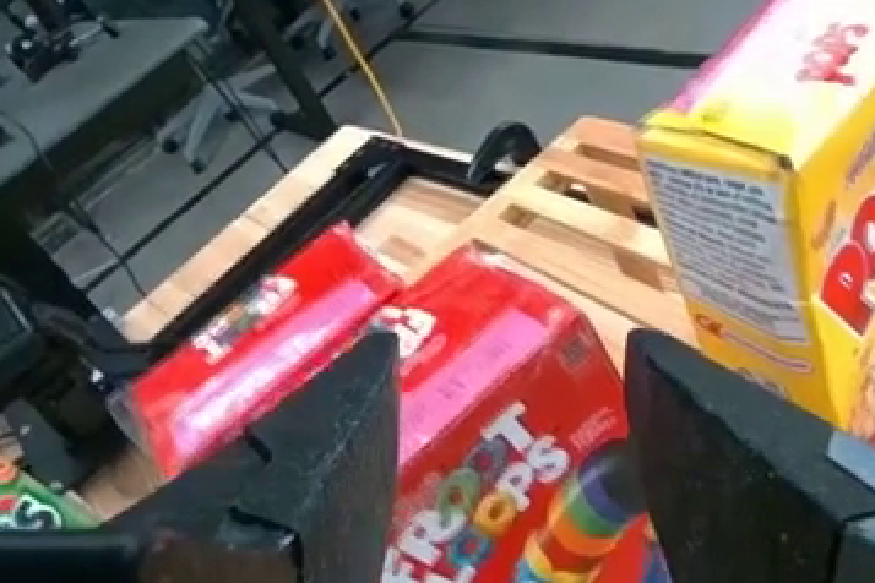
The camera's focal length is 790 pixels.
- Moving the red box near column 221, row 383 away from the photo's centre by pushing: which side is the pusher on, right or left?
(1) right
(2) left
- (1) right
- To drag the red box near column 221, row 383 away from the centre of the photo, which way should it be pulled, left or right?
(1) left
(2) right
- (1) left
